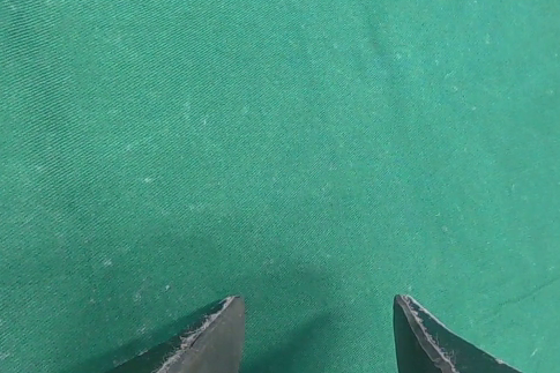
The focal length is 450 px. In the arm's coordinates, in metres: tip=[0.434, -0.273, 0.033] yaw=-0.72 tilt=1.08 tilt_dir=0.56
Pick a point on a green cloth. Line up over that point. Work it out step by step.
Green cloth: at (318, 133)
Where the gripper would land: (298, 303)
Offset right in the picture: about 0.006 m
Offset up in the picture: about 0.065 m
Picture right, in the arm's axes = (cos(yaw), sin(yaw)) = (cos(-0.72), sin(-0.72)) = (0.752, -0.659)
Picture up, in the arm's axes = (-sin(yaw), cos(yaw)) = (0.659, 0.752)
Move = offset right * picture right + offset up * picture up = 0.006 * (0.752, -0.659) + 0.065 * (0.659, 0.752) = (0.047, 0.045) m
Target = tip + move = (0.434, -0.273) + (0.047, 0.045) = (0.481, -0.228) m
Distance to move = sqrt(0.047^2 + 0.045^2) = 0.065 m
Lined up already (within 0.02 m)? 0.065 >= 0.02, so no
